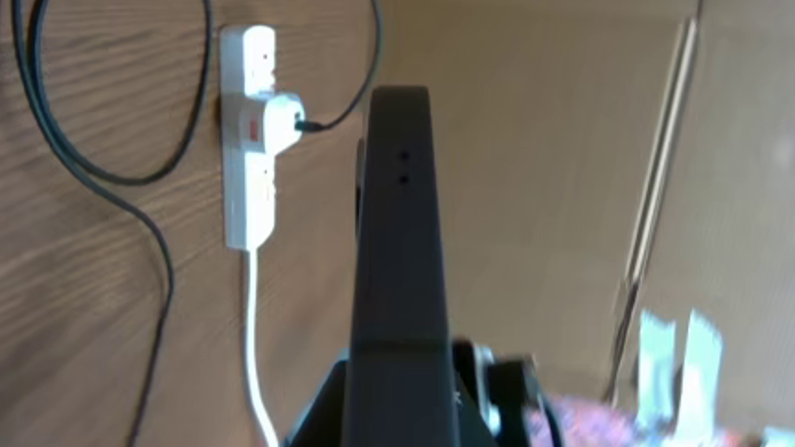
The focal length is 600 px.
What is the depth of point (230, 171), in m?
0.537
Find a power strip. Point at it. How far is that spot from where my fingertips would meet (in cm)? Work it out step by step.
Where the fingertips would meet: pixel (398, 391), depth ≈ 9.5 cm
Power strip: pixel (262, 113), depth ≈ 49.6 cm
Ahead = object depth − fingertip depth = 49.6 − 9.5 = 40.1 cm
Right of the fingertips ≈ -11.7 cm
Down from the fingertips ≈ -8.9 cm
Straight-line distance = √(ahead² + right² + down²) = √(40.1² + (-11.7)² + (-8.9)²) = 42.7 cm
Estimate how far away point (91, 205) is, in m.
0.387
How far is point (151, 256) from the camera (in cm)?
45.8
